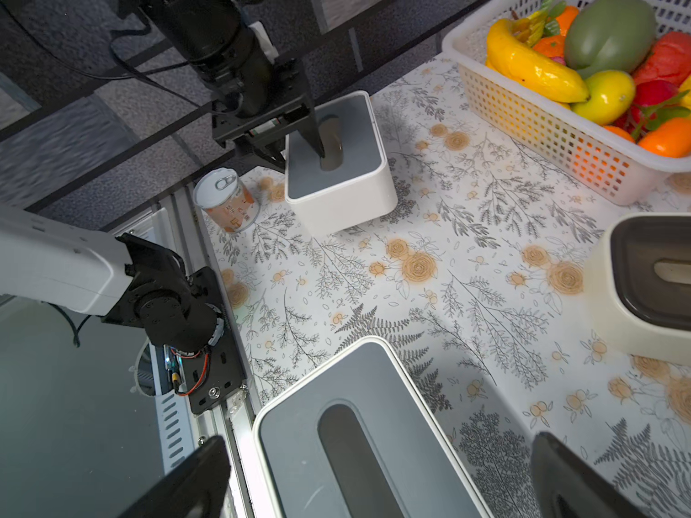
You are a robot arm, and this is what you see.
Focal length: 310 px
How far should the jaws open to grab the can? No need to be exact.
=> About 68 mm, judging by the image.
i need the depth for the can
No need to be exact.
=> Around 466 mm.
